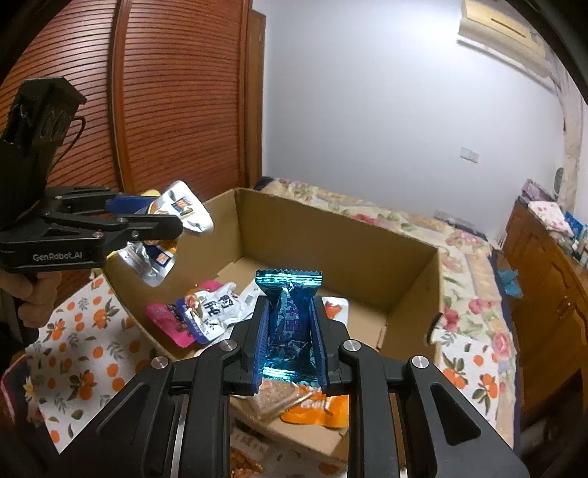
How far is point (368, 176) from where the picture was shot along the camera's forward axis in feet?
6.081

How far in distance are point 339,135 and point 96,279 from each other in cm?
195.7

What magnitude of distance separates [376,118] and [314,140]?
1.994 ft

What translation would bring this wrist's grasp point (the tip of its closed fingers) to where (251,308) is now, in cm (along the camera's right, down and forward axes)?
(-4.8, 4.6, 15.1)

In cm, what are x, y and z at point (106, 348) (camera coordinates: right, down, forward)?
(-25.1, 14.4, 21.2)

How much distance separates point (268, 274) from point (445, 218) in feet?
6.968

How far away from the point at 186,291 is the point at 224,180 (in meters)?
0.965

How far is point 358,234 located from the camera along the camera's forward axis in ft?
0.893

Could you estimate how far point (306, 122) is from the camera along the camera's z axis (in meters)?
1.845

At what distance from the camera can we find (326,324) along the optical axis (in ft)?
0.292

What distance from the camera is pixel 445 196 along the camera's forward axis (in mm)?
1581

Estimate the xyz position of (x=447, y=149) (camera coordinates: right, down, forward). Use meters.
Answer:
(1.282, -0.757, 1.380)

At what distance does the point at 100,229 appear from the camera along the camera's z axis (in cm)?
10.1

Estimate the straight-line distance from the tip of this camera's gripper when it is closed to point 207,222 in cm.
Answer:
9.9

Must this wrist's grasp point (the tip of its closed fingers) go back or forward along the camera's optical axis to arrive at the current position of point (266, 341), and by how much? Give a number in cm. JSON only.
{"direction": "back", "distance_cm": 3.5}

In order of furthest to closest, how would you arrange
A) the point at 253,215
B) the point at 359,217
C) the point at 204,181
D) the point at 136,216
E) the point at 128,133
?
the point at 359,217 > the point at 204,181 > the point at 128,133 > the point at 253,215 > the point at 136,216

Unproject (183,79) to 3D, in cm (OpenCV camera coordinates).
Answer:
(-43.3, -68.1, 68.3)

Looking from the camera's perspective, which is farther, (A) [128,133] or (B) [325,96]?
(B) [325,96]

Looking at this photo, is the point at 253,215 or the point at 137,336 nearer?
the point at 137,336

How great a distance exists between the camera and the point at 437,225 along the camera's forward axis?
1081 millimetres

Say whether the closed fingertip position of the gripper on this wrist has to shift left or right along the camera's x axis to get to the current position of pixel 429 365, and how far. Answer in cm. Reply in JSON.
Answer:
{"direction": "right", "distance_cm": 4.8}

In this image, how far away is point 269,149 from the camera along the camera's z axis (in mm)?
2166

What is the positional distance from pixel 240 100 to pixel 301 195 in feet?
2.070

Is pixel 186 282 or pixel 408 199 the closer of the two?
pixel 186 282

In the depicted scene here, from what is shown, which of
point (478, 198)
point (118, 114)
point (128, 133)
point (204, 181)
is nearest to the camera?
point (118, 114)

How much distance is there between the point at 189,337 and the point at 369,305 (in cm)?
24.6

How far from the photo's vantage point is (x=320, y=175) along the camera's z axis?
2075 millimetres
